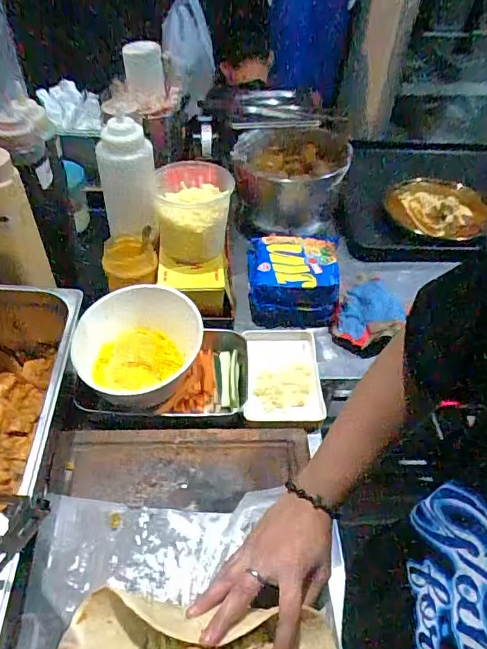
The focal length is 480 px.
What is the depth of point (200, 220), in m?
0.66
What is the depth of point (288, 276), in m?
0.76
